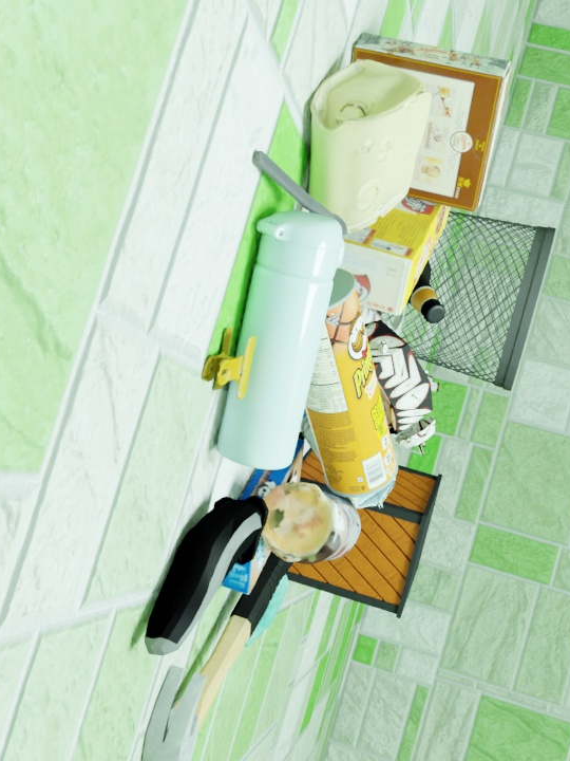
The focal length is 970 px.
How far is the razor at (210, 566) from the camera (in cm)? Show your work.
Edges: (259, 498), (144, 643)
Real span across the line of sight ~ 14.8 cm
Span in pixels = sqrt((259 - 144)**2 + (643 - 498)**2) = 185 px
Distance = focal length * real span / span in pixels = 970 * 14.8 / 185 = 77.6 cm
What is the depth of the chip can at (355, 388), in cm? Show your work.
Edges: (337, 271), (370, 507)
Real span across the line of sight ~ 22.3 cm
Span in pixels = sqrt((370 - 337)**2 + (507 - 271)**2) = 238 px
Distance = focal length * real span / span in pixels = 970 * 22.3 / 238 = 90.9 cm
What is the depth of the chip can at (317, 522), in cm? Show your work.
Edges: (262, 528), (361, 528)
Real span across the line of sight ~ 10.0 cm
Span in pixels = 361 - 262 = 99 px
Distance = focal length * real span / span in pixels = 970 * 10.0 / 99 = 98.0 cm
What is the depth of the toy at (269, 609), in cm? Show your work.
Edges: (284, 575), (246, 645)
Real span across the line of sight ~ 9.4 cm
Span in pixels = sqrt((284 - 246)**2 + (645 - 575)**2) = 80 px
Distance = focal length * real span / span in pixels = 970 * 9.4 / 80 = 114.0 cm
